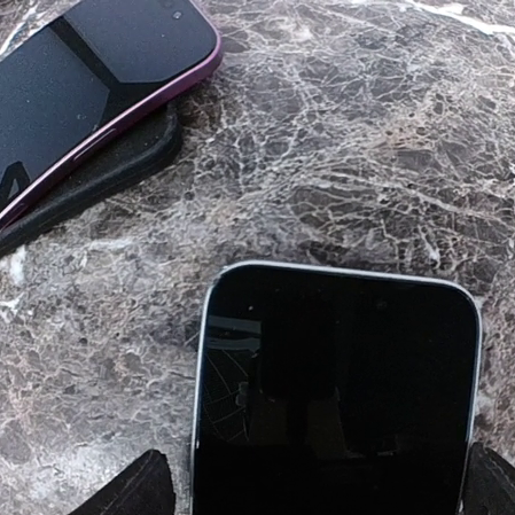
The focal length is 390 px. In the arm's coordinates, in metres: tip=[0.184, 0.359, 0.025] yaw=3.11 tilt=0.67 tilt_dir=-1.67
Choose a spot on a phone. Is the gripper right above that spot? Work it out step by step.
Phone: pixel (334, 379)
Going straight down, the gripper lands at: (317, 466)
Gap right in the picture ≈ 0.004 m
Gap up in the picture ≈ 0.026 m
Picture right, in the arm's axes = (cos(yaw), sin(yaw)) = (cos(3.11), sin(3.11)) = (-1.000, 0.032)
Picture up, in the arm's axes = (-sin(yaw), cos(yaw)) = (-0.032, -1.000)
Move = gap right * picture right + gap up * picture up = 0.004 * (-1.000, 0.032) + 0.026 * (-0.032, -1.000) = (-0.005, -0.026) m
Goal = tip + move = (0.184, 0.359) + (-0.005, -0.026) = (0.179, 0.333) m
Length of the move = sqrt((-0.005)^2 + (-0.026)^2) = 0.026 m
Lined up (within 0.02 m)? 0.026 >= 0.02, so no
